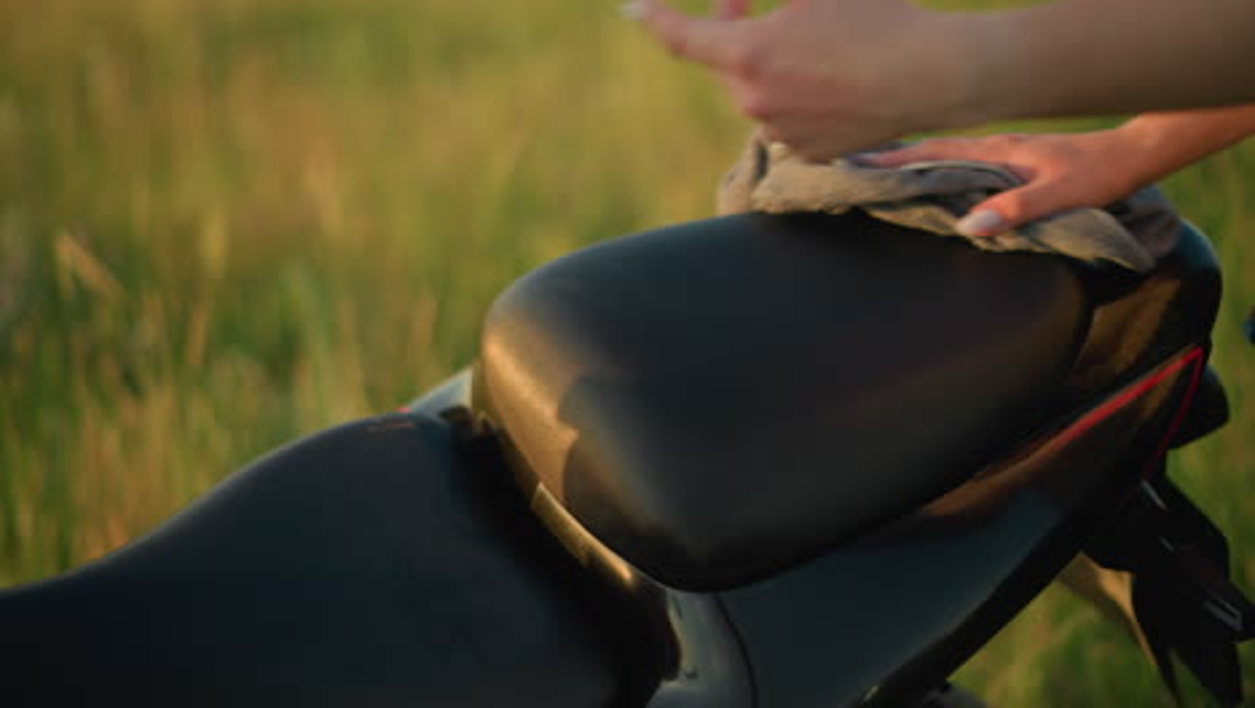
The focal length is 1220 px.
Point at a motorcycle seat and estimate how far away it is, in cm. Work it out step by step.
Location: (770, 382)
Endpoints: (492, 419), (1082, 339)
Apparent span = √((1082 - 492)² + (419 - 339)²) = 595 px
Actual span ≈ 31.3 cm
Distance = focal length × actual span / apparent span = 1220 × 31.3 / 595 = 64.2 cm
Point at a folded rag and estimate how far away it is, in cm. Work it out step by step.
Location: (945, 205)
Endpoints: (730, 172), (1175, 237)
Apparent span = √((1175 - 730)² + (237 - 172)²) = 450 px
Actual span ≈ 27.1 cm
Distance = focal length × actual span / apparent span = 1220 × 27.1 / 450 = 73.5 cm
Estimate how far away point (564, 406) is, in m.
0.630
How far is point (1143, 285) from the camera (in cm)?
71.5
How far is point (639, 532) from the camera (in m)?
0.606
